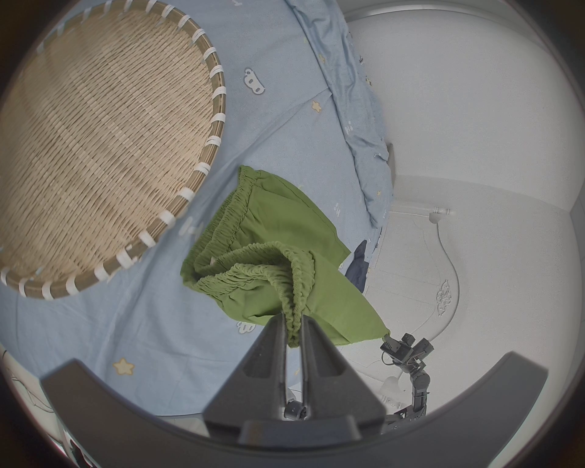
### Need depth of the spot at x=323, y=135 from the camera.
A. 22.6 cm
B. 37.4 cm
B.

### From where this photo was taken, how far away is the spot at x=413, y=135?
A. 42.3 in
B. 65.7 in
A.

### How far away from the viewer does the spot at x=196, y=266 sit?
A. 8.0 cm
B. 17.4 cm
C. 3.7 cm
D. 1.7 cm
B.

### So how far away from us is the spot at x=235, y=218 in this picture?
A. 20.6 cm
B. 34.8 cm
A.

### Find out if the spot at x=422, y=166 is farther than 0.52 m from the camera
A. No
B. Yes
B.

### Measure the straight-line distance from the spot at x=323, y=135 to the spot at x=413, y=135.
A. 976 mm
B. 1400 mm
B.

